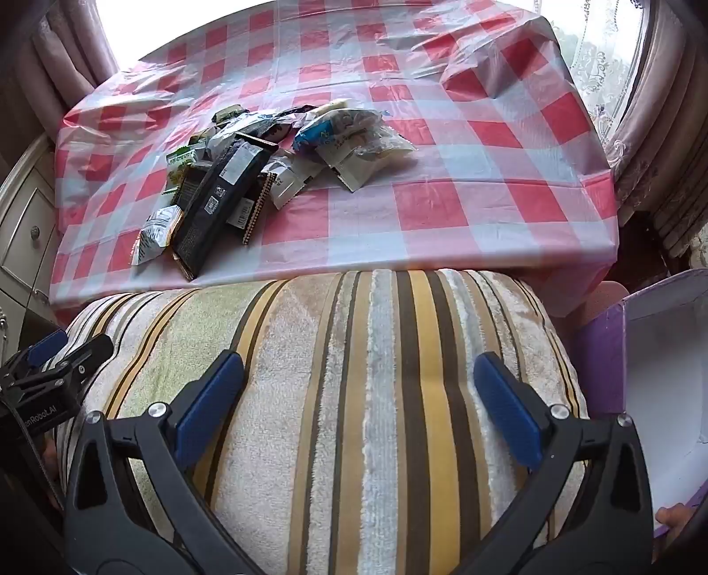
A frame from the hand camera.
Has point 455,297 got more than 7cm of space between it and the camera? Return a boolean.
true
Which has the lower depth value, point 417,299 or point 370,266?
point 417,299
How far is point 225,444 from where the picture was taken in centimetres?
7.9
From this vantage point, how far off is point 138,362 in centimetres?
10.8
